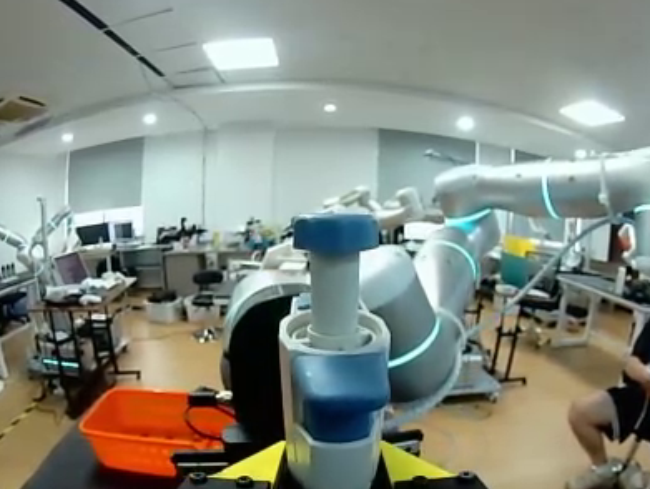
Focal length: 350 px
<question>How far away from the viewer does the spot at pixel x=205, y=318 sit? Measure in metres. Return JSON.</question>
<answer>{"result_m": 3.580}</answer>
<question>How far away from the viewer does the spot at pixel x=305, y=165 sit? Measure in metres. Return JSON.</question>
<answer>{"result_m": 5.305}</answer>
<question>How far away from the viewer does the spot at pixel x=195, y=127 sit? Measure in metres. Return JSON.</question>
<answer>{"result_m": 5.001}</answer>
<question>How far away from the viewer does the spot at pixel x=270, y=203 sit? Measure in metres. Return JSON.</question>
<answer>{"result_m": 5.216}</answer>
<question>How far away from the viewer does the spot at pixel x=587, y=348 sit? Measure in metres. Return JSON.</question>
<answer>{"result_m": 2.945}</answer>
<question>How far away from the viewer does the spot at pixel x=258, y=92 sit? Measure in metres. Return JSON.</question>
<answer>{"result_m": 3.694}</answer>
